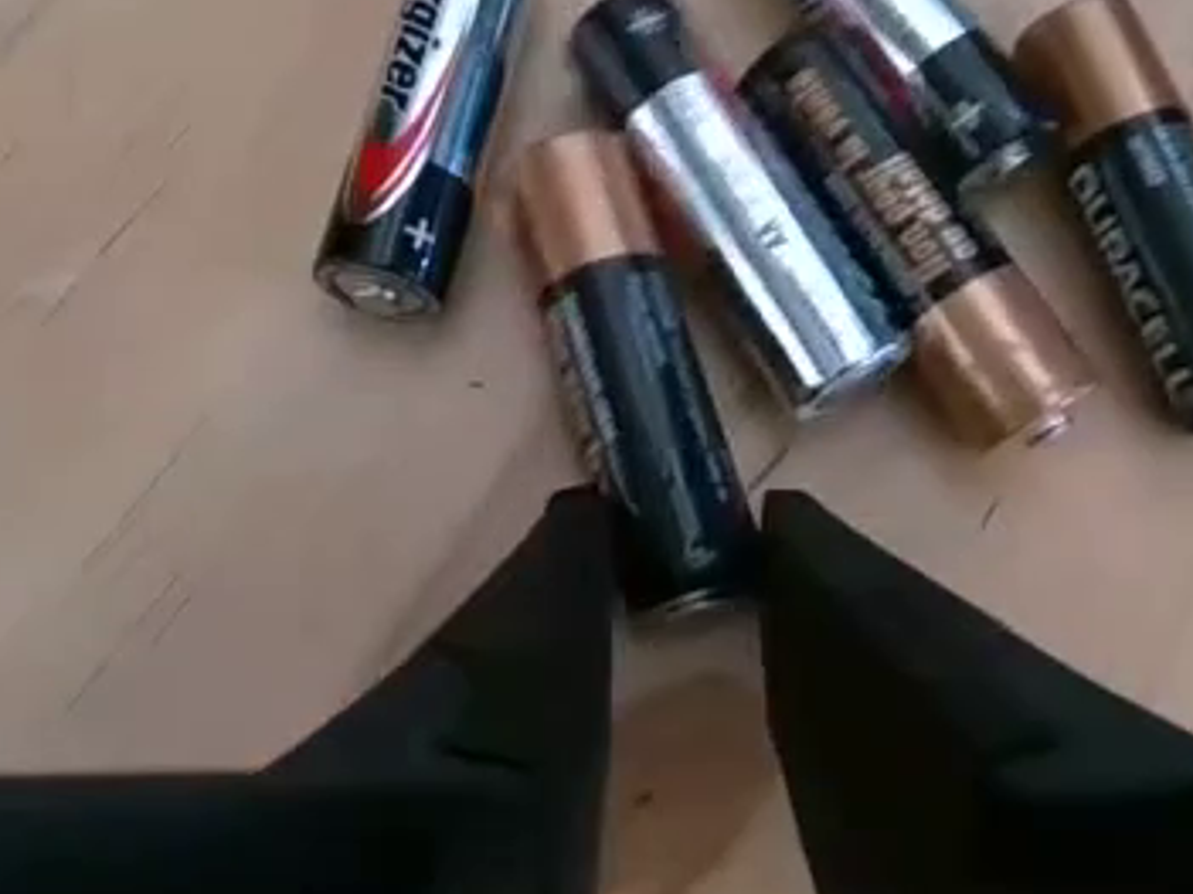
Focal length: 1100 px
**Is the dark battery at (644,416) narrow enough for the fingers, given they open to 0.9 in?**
Yes.

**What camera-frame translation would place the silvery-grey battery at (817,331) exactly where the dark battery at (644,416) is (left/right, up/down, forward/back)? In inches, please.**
Left 0.6 in, down 0.3 in, back 0.1 in.

